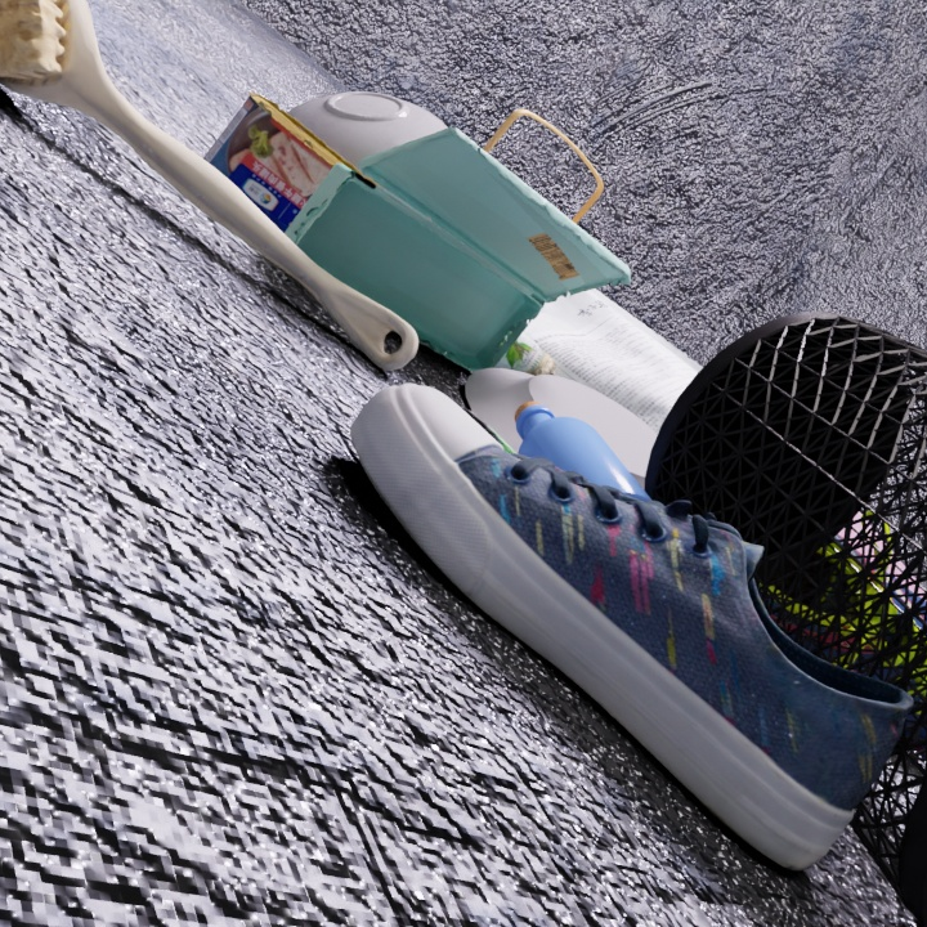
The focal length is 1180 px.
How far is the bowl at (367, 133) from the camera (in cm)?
79.4
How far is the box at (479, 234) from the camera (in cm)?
69.7
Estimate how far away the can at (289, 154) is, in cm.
70.5
